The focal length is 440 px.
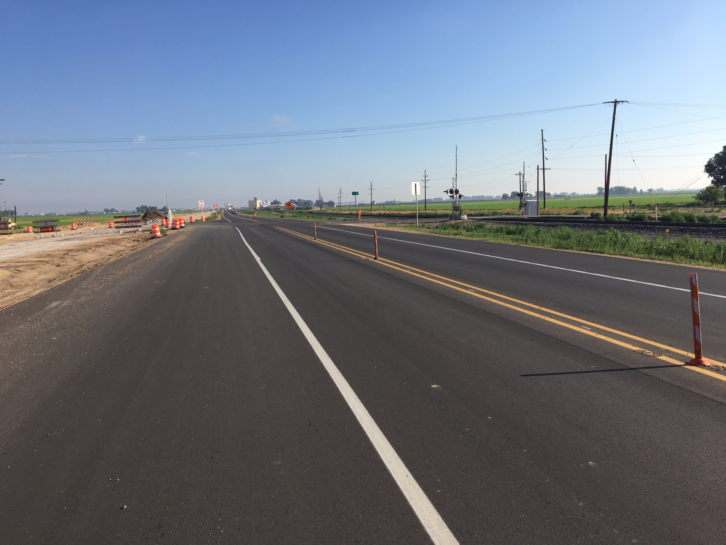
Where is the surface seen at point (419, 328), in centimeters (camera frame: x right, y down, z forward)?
(96, 96, 751)

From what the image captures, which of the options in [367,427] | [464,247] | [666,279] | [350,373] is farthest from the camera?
[464,247]

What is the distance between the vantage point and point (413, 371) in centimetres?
559

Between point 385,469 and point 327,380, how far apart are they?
1.98 metres

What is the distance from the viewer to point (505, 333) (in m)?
7.14

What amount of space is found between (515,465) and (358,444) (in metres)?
1.32

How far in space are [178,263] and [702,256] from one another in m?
19.2

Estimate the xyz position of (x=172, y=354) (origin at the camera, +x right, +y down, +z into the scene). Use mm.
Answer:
(-2837, 1221, 6508)

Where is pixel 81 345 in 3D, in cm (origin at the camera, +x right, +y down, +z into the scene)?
(-458, 119, 713)

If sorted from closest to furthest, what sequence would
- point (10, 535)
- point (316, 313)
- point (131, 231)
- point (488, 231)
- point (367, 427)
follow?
point (10, 535), point (367, 427), point (316, 313), point (488, 231), point (131, 231)

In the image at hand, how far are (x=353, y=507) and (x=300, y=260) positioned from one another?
1459cm

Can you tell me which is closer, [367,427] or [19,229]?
[367,427]

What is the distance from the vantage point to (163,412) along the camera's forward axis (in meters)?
4.66

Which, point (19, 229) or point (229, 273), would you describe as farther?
point (19, 229)

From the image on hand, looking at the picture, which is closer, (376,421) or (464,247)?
(376,421)

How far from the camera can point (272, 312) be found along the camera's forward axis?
888 centimetres

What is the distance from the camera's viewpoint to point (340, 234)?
3228 cm

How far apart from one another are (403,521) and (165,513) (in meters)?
1.68

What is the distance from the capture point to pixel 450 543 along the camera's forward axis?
2740 millimetres

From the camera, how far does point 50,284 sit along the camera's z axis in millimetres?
13469

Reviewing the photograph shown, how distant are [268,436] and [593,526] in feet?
8.81

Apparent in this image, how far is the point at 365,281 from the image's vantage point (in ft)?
40.3

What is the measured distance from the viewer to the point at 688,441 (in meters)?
3.81
